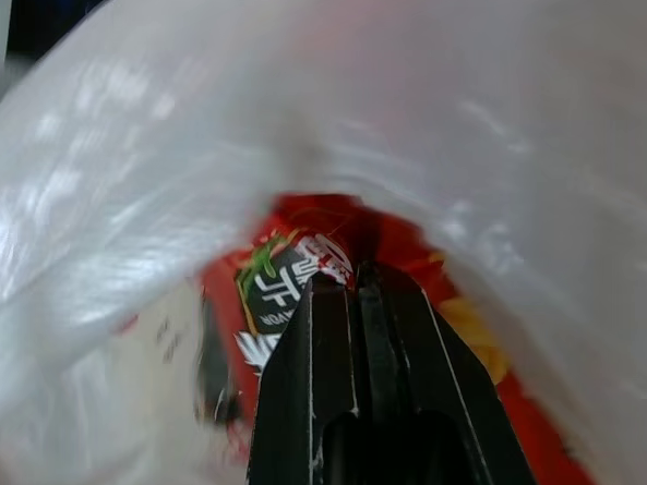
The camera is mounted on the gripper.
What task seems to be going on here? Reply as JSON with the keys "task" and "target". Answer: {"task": "reaching into a plastic bag, apparently to grasp an item or put it in", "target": "red shiny package with white lettering"}
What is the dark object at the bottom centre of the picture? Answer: It looks like the black jaws of the gripper that the camera is mounted on.
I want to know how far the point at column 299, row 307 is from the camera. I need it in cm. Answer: Around 8.1cm.
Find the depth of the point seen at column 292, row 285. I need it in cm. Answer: It's about 11.4cm away.
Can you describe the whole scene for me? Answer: This is a close-up view into a whitish, translucent plastic bag, with black gripper jaws reaching in from the bottom. Beyond the jaws is a shiny red package with a dark panel, white Korean lettering and a bit of green, plus some yellow to the right. The bag fills most of the view and parts of it are blurry.
